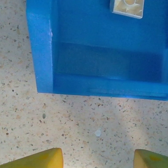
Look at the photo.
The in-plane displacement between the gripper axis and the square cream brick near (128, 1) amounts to 1.2 in right and 3.1 in up.
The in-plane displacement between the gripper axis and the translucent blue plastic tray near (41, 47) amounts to 1.2 in left and 2.1 in up.
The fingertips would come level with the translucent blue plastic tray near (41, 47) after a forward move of 1.0 in.
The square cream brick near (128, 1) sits 6.8 in from the camera.
